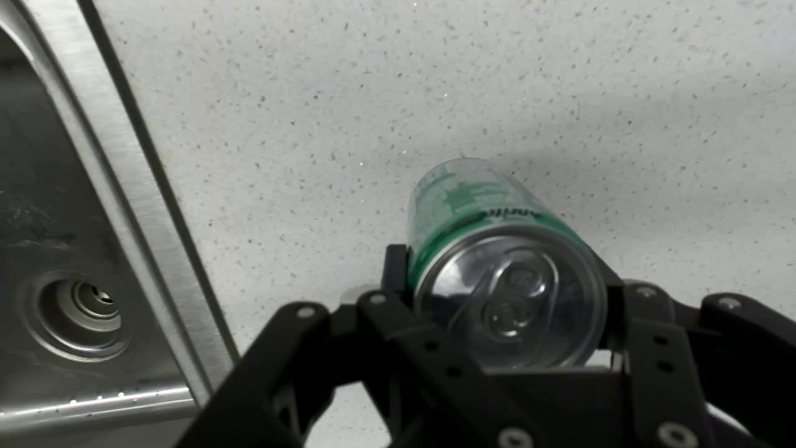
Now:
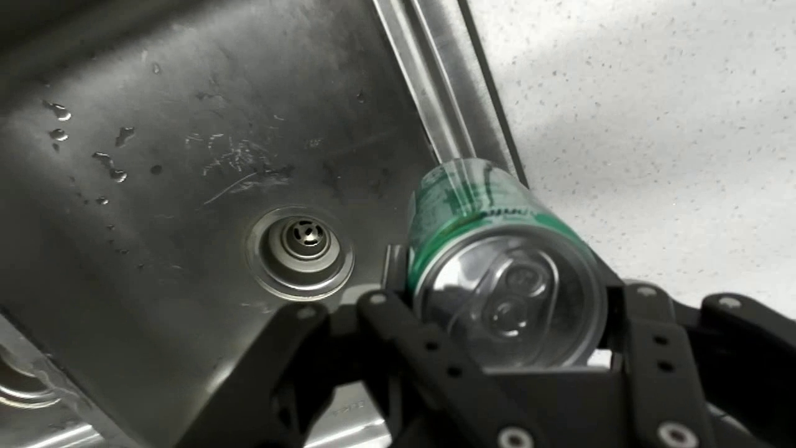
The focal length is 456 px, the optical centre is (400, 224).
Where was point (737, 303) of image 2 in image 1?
on the gripper
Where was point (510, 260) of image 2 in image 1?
moved
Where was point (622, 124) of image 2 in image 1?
[297, 277]
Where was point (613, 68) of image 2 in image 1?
[285, 228]
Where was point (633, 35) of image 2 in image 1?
[302, 204]
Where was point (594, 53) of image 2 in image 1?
[265, 212]
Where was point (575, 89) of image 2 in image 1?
[249, 238]
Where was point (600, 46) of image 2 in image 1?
[271, 207]
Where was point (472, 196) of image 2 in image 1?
moved
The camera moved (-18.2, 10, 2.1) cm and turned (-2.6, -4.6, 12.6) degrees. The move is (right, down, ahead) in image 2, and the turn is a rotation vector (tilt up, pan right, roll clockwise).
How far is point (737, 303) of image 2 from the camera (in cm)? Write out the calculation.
In image 1: it moves with the camera, so can't triangulate
Estimated depth ≈ 11.6 cm
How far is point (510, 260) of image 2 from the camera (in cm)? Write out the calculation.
In image 1: it moved, so can't triangulate
Estimated depth ≈ 13.1 cm
